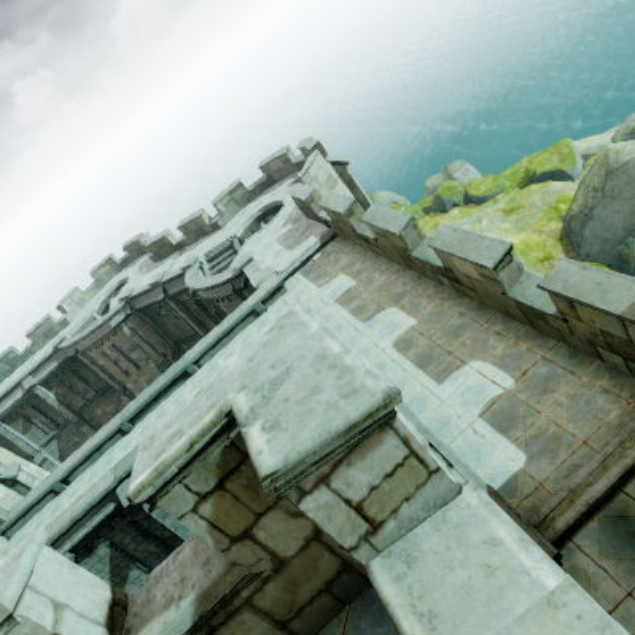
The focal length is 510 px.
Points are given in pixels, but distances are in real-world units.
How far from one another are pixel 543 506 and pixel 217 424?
22.7 feet

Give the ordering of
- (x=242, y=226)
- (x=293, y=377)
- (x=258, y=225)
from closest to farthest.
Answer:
(x=293, y=377) < (x=242, y=226) < (x=258, y=225)

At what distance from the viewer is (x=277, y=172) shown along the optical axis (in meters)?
29.8

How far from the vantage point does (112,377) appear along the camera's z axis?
3477 centimetres

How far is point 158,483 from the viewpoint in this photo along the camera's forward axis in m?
2.60

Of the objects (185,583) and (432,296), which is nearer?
(185,583)

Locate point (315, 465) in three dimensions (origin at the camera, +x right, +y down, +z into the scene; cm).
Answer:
(-1, 61, 219)

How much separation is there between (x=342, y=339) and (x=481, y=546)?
1095 millimetres

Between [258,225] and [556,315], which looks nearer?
[556,315]

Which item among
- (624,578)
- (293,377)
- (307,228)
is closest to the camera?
(293,377)

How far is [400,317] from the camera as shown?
13965 millimetres

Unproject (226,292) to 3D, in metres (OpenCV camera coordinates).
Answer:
(-4.31, -1.26, 23.70)

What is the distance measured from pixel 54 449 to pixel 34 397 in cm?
441

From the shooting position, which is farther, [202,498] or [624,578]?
[624,578]

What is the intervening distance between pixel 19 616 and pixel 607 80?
7741 cm

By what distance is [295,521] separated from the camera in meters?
2.99

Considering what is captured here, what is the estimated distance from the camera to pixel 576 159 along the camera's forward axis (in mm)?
30531

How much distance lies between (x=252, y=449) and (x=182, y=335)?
32.5m

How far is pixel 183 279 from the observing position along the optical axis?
96.1ft

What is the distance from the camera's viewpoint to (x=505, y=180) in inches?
1296

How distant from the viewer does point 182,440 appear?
266 centimetres

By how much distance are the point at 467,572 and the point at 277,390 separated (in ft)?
3.67

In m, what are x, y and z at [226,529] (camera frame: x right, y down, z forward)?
(-0.50, 1.14, 2.83)
